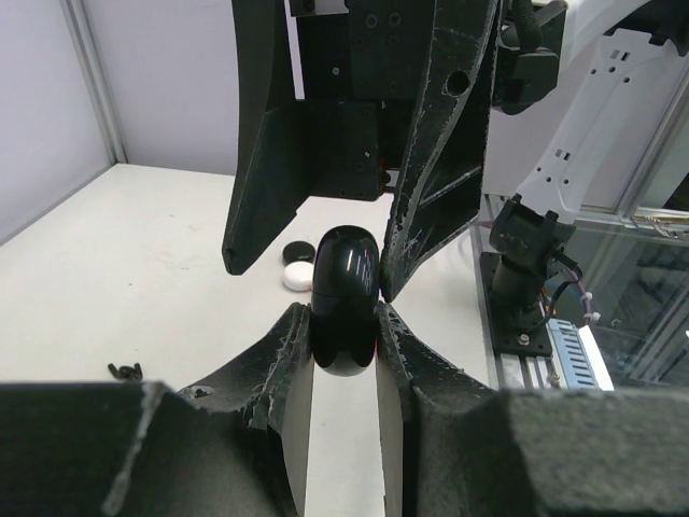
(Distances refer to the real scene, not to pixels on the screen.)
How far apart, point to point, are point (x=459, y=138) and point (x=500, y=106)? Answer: About 13.2cm.
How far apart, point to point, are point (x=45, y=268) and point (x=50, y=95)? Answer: About 32.5cm.
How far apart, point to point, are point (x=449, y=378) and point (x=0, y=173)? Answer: About 79.4cm.
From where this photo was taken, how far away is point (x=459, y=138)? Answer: 17.8cm or so.
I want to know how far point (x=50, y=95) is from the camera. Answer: That's 70.7cm.
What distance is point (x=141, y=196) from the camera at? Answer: Maybe 75.5cm.
